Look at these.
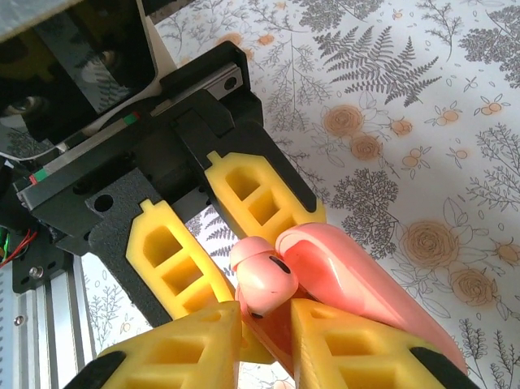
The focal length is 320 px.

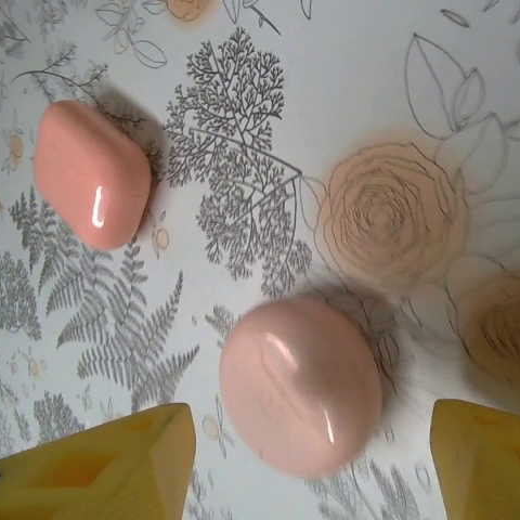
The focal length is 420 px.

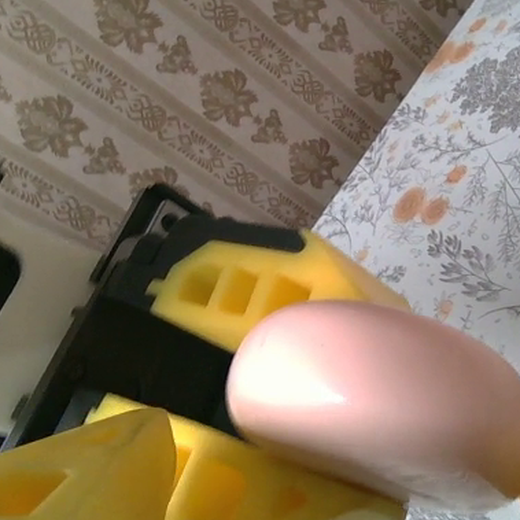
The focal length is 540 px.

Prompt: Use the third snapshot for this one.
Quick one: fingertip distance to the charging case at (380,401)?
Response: About 0.03 meters.

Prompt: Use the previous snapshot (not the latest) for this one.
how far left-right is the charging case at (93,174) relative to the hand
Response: 0.07 meters to the left or so.

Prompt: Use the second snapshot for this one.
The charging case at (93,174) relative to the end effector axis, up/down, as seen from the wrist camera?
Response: You need 0.04 meters up.

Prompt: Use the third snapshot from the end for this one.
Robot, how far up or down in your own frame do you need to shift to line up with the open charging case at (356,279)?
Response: Just 0.02 meters up.

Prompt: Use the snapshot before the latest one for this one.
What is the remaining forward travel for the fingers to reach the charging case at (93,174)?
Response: Approximately 0.08 meters.

